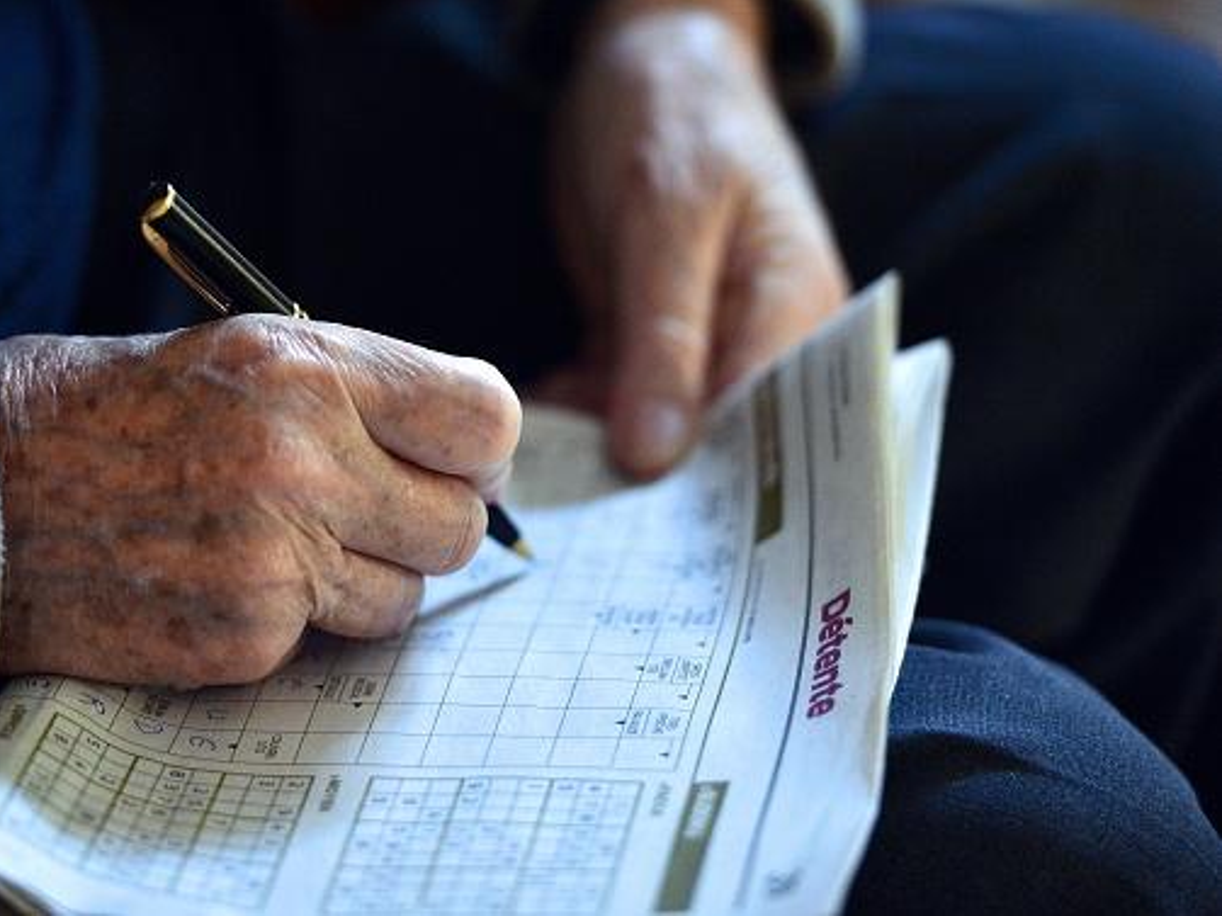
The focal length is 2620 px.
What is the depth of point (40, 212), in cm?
68.6
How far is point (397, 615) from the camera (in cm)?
58.2
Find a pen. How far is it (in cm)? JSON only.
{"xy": [244, 290], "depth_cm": 58.1}
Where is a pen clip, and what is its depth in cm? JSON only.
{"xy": [188, 270], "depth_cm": 57.4}
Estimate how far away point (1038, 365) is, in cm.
75.0
